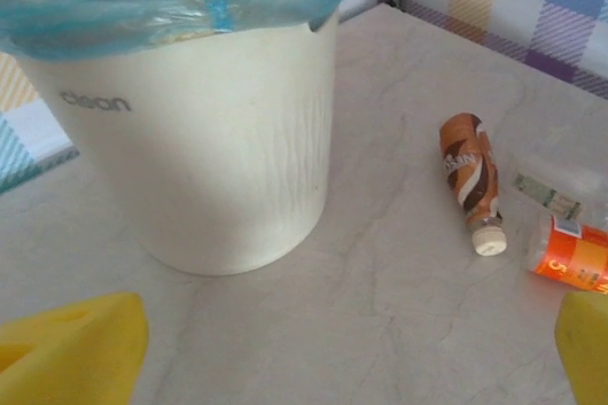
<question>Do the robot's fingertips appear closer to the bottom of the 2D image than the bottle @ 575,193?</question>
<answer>Yes.</answer>
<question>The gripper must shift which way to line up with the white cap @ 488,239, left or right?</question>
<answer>My answer: right.</answer>
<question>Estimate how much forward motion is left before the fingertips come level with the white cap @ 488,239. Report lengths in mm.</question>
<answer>294 millimeters or so.</answer>
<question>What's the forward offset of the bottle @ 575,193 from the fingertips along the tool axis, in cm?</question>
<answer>Around 33.3 centimeters forward.</answer>
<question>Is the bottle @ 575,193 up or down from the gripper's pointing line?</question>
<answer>To aim directly at the bottle @ 575,193, the end effector must shift, in its own frame, down.</answer>
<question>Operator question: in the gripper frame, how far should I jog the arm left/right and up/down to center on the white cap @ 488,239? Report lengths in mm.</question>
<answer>Go 140 millimeters to the right and 208 millimeters down.</answer>
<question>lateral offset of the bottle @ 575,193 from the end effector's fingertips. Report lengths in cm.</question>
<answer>That's 23.9 centimeters to the right.</answer>
